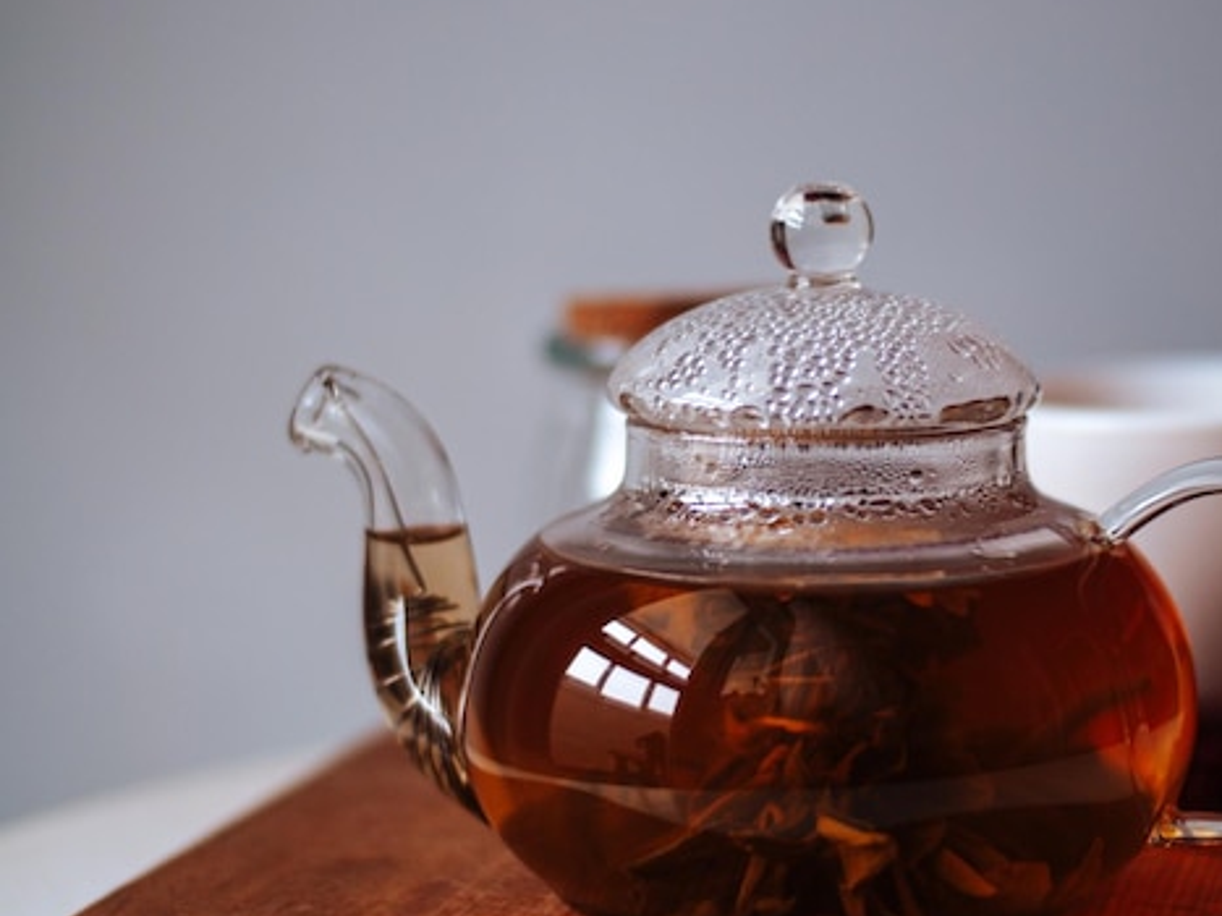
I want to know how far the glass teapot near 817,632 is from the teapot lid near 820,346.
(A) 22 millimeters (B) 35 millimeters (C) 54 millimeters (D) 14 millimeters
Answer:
(C)
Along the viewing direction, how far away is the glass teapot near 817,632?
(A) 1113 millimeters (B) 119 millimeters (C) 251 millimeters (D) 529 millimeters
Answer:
(D)
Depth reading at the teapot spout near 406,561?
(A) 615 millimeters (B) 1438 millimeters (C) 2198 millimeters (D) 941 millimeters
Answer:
(A)
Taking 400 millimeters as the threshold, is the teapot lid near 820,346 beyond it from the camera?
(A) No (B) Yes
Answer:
(B)
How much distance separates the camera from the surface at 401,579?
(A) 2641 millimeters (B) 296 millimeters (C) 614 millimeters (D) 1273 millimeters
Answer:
(C)
